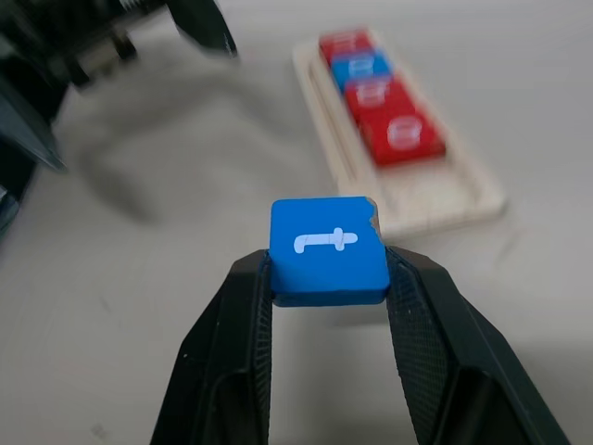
Find the depth of the blue block seen at (326,246). [meters] Return JSON.
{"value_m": 0.097}
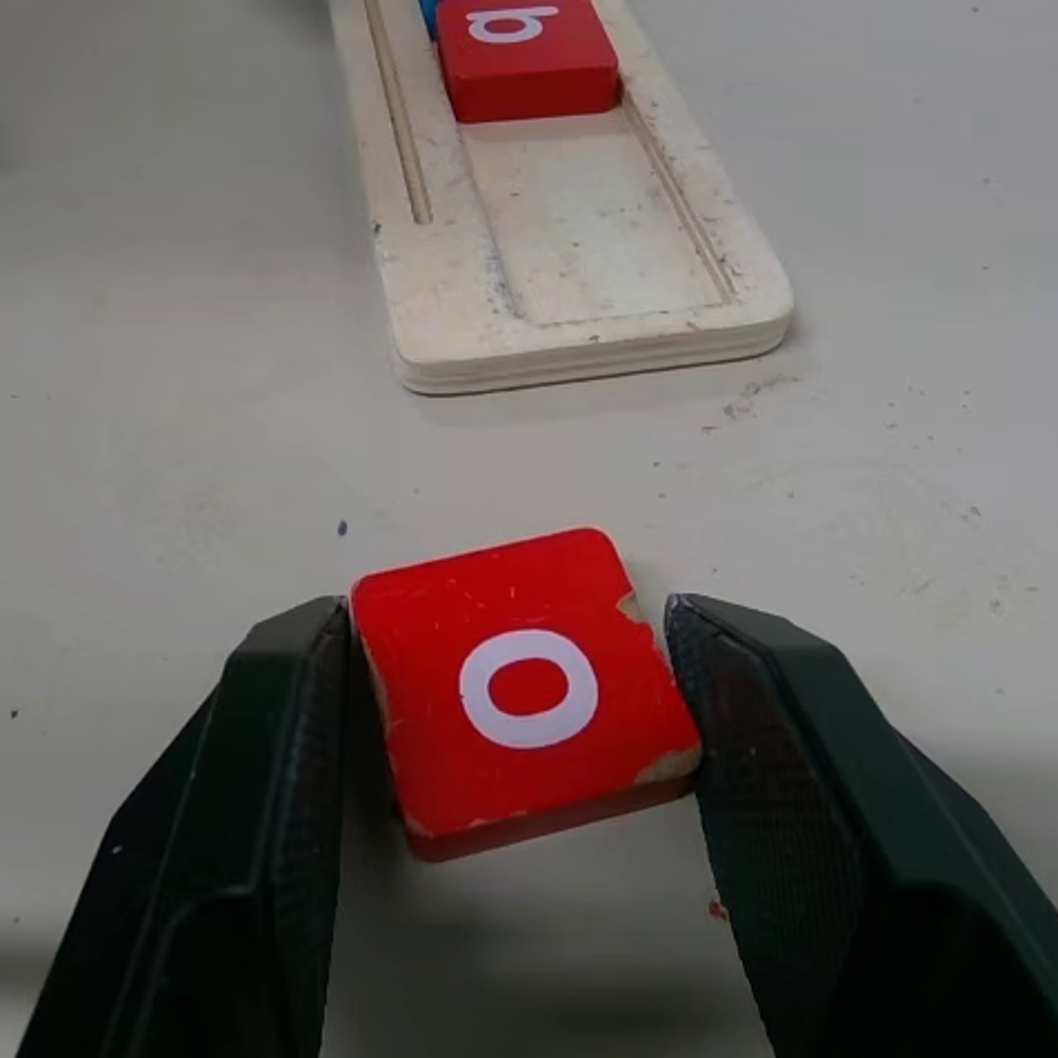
Find the depth of the red tile seen at (523,683). [meters] Return JSON.
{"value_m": 0.095}
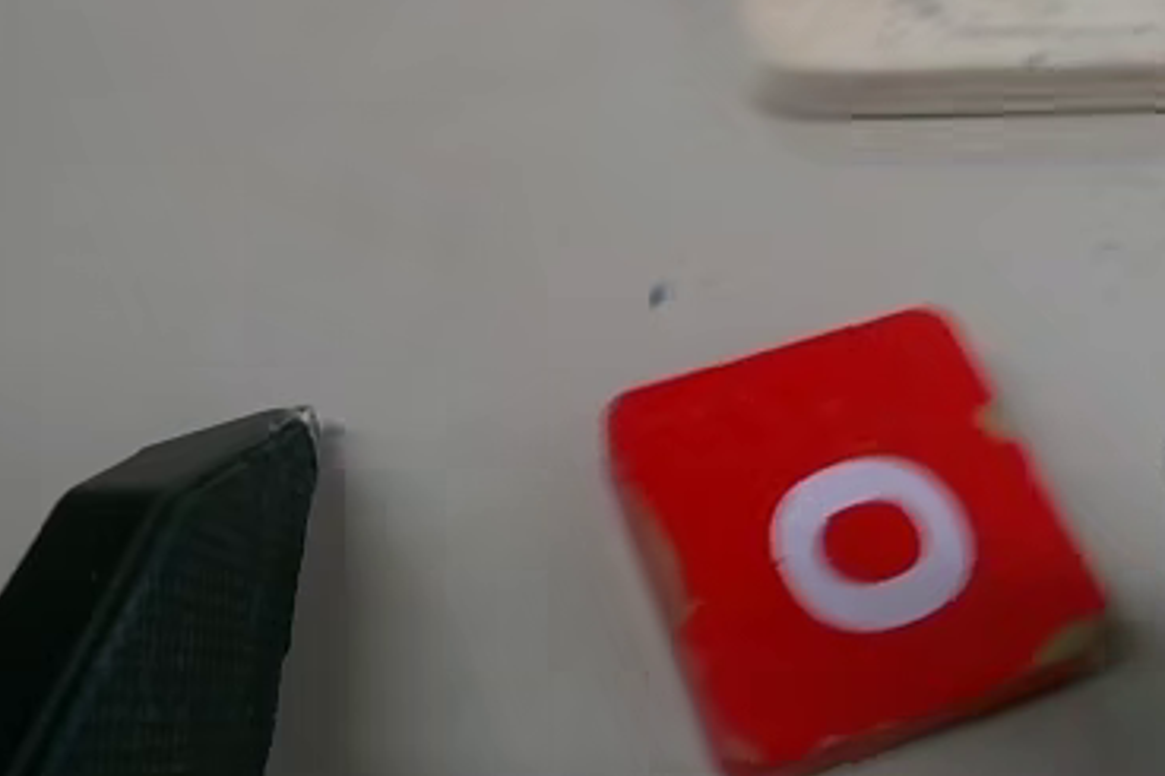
Find the depth of the red tile seen at (862,562). [meters] Return JSON.
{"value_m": 0.093}
